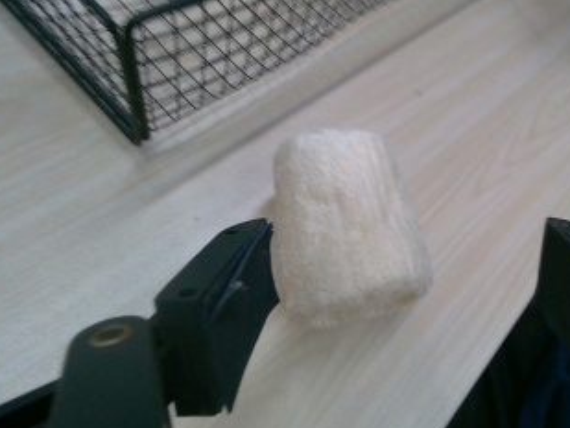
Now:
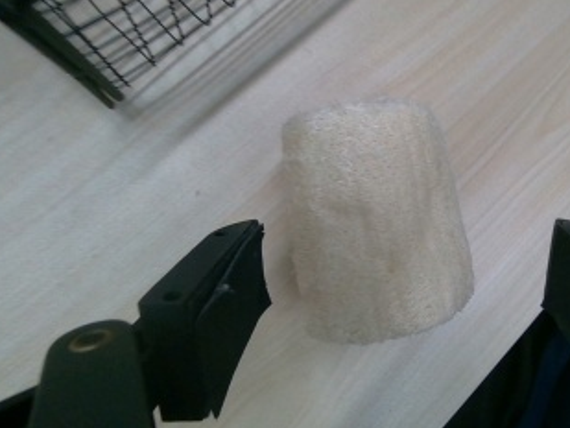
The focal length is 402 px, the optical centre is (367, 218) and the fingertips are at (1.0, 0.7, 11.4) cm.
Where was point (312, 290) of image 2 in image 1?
[297, 266]
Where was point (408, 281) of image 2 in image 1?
[377, 244]
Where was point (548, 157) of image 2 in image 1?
[485, 211]
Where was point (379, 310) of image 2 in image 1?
[353, 267]
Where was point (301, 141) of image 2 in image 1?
[290, 154]
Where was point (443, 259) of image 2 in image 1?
[403, 234]
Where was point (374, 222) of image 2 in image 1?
[347, 203]
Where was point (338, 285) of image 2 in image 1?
[319, 255]
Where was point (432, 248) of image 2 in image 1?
[394, 225]
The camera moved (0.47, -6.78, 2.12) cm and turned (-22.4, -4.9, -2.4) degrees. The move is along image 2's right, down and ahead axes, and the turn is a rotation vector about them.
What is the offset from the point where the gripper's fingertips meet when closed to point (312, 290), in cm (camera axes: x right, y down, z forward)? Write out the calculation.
Same point in image 1: (297, 266)
Lens distortion: small
Corrected for the turn = (297, 266) rotated by (22.4, 4.9, 2.4) degrees = (332, 104)
Disparity in y = 104 - 290 = -186 px
Pixels from centre = 104 - 218 = -114 px
Depth = (focal length · move down - pixels from centre · move ahead) / disparity = (402 · (-6.78) - (-114) · 2.12) / (-186) = (-2725.56 - (-241.68)) / (-186) = -2483.88 / (-186) = 13.4 cm
Right of the camera = (x - centre x) · depth / focal length = (312 - 367) · 13.4 / 402 = -1.8 cm
Down from the camera = (y - centre y) · depth / focal length = (290 - 218) · 13.4 / 402 = 2.4 cm
Offset = (right, down, depth) - fingertips = (-1.8, 2.4, 13.4) - (1.0, 0.7, 11.4) = (-2.8, 1.7, 2.0) cm
Between the fingers? no
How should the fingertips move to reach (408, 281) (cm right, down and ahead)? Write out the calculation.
Same point in image 1: (377, 244)
Lens distortion: small
Corrected for the turn = (377, 244) rotated by (22.4, 4.9, 2.4) degrees = (416, 83)
Disparity in y = 83 - 281 = -198 px
Pixels from centre = 83 - 218 = -135 px
Depth = (focal length · move down - pixels from centre · move ahead) / disparity = (402 · (-6.78) - (-135) · 2.12) / (-198) = (-2725.56 - (-286.2)) / (-198) = -2439.36 / (-198) = 12.3 cm
Right of the camera = (x - centre x) · depth / focal length = (408 - 367) · 12.3 / 402 = 1.3 cm
Down from the camera = (y - centre y) · depth / focal length = (281 - 218) · 12.3 / 402 = 1.9 cm
Offset = (right, down, depth) - fingertips = (1.3, 1.9, 12.3) - (1.0, 0.7, 11.4) = (0.3, 1.2, 0.9) cm
Between the fingers? maybe
